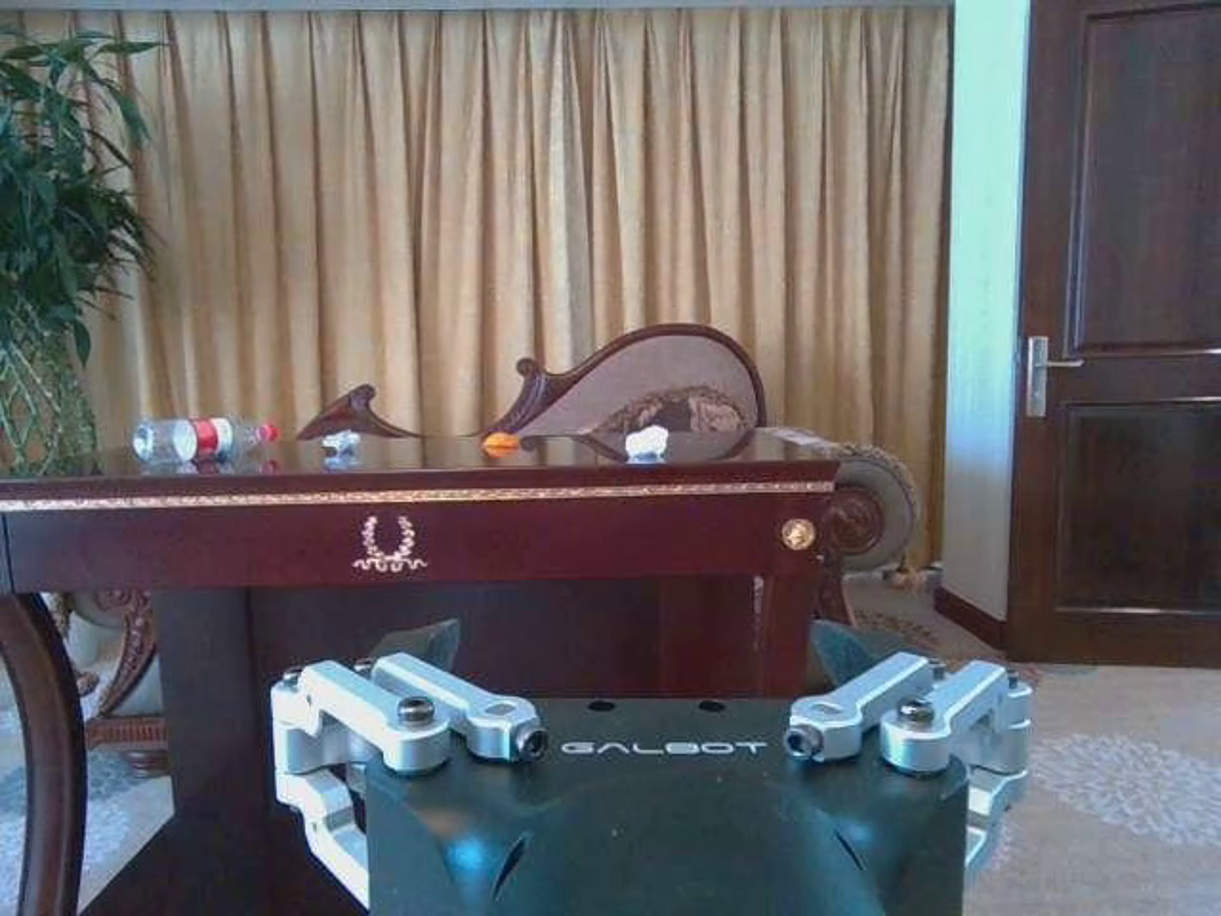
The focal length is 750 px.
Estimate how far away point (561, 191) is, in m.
2.97
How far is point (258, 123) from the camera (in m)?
2.95
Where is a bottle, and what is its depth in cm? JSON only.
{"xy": [214, 437], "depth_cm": 111.4}
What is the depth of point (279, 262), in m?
3.01
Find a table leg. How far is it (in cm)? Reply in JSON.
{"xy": [41, 672], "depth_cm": 100.9}
